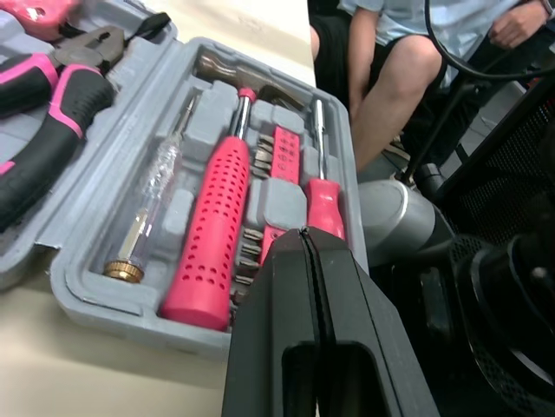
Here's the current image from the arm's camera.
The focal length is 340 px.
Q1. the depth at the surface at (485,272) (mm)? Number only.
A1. 226

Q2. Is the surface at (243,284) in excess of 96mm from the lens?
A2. Yes

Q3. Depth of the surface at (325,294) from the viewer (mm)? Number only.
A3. 65

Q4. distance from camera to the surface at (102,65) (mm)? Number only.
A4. 169

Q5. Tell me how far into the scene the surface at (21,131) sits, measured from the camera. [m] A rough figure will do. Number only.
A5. 0.13

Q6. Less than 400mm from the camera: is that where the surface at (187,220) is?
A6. Yes

